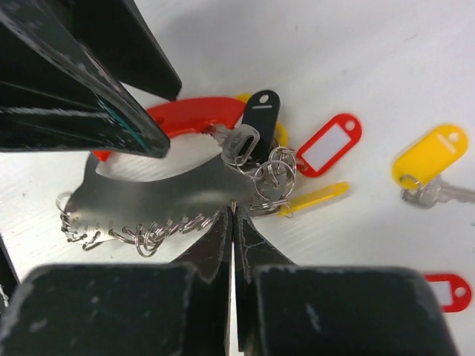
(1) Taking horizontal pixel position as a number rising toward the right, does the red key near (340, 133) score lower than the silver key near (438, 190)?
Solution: yes
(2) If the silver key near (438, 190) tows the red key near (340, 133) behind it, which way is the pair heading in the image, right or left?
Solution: right
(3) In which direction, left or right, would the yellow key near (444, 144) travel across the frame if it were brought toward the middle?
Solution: left
